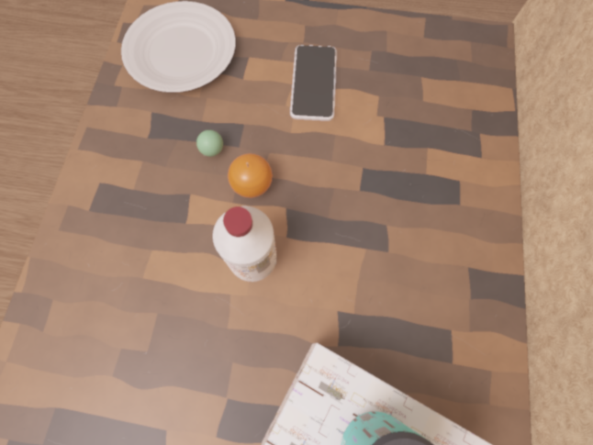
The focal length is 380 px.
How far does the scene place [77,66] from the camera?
1797 mm

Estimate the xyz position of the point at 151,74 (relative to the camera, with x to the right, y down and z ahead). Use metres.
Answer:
(-0.245, -0.250, 0.631)

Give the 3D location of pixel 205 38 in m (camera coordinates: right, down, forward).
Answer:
(-0.162, -0.326, 0.664)

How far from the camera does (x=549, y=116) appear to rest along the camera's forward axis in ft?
1.788

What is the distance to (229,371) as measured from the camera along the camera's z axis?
0.496 m

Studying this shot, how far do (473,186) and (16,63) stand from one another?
2.160m

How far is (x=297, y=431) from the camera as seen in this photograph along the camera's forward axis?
1.286ft

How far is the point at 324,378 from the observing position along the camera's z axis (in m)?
0.409

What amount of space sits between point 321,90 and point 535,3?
377mm

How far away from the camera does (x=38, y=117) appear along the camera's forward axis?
5.587 ft

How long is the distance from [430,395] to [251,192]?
0.357m

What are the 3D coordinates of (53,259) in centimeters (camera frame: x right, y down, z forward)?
(-35.2, 5.3, 53.8)

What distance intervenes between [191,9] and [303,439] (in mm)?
695

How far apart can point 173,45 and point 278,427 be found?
2.036 feet

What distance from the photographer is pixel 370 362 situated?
1.648 ft

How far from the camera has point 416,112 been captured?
2.055 ft

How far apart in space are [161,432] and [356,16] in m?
0.732

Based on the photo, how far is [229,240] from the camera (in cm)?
40.6
